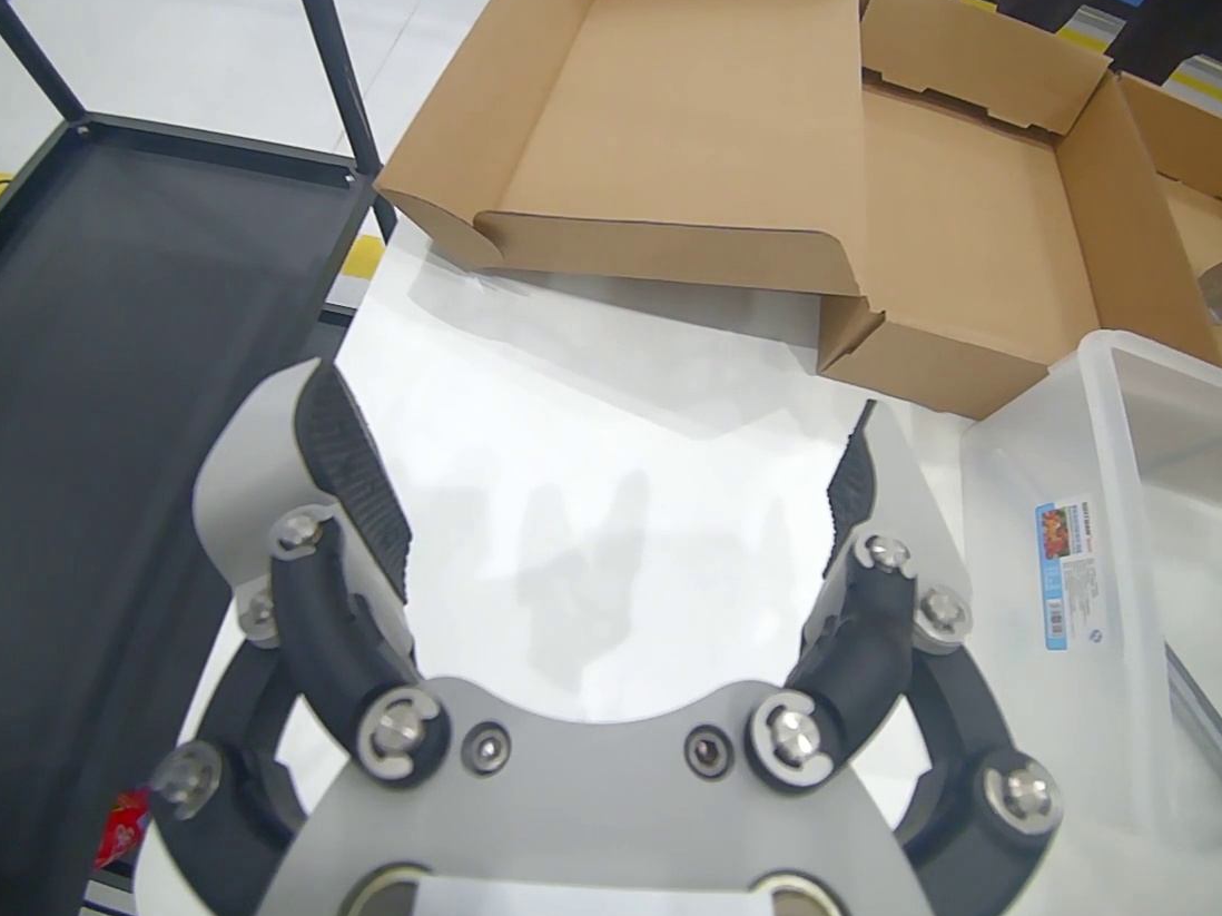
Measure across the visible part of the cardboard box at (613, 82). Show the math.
Physical size ≈ 24.6 cm
Opposite edges: (445, 71), (861, 100)
Size in pixels = √((861 - 445)² + (100 - 71)²) = 417 px
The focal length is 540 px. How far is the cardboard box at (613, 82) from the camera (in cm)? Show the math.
Depth = focal length × physical size / size in pixels = 540 × 24.6 / 417 = 31.9 cm
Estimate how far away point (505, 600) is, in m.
0.245
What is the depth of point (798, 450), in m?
0.284
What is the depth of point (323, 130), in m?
1.118
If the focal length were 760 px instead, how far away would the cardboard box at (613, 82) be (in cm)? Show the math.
Depth = focal length × physical size / size in pixels = 760 × 24.6 / 417 = 44.8 cm
